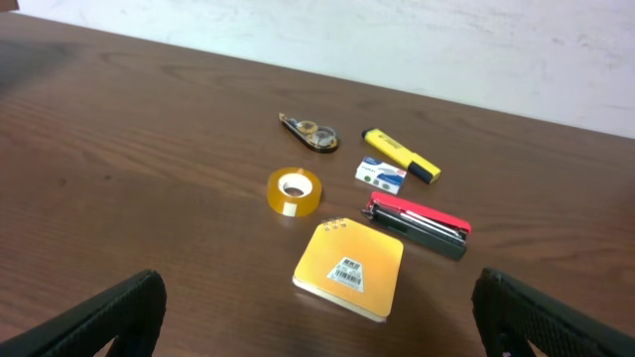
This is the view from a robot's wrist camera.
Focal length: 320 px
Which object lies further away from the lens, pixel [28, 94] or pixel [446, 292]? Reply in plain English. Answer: That's pixel [28, 94].
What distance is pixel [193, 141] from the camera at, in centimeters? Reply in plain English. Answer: I'd say 39.3 cm.
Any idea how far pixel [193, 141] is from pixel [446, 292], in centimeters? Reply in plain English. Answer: Just about 32.0 cm.
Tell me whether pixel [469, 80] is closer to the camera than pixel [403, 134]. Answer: No.
